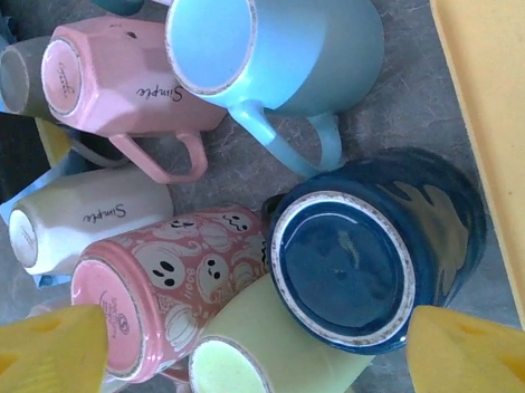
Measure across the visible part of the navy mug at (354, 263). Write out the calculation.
Actual size ≈ 11.5 cm
Endpoints: (283, 299), (481, 200)
Size in the image = √((481 − 283)² + (299 − 200)²) = 221 px
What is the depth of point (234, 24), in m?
0.188
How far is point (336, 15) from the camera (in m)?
0.211
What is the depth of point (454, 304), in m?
0.245
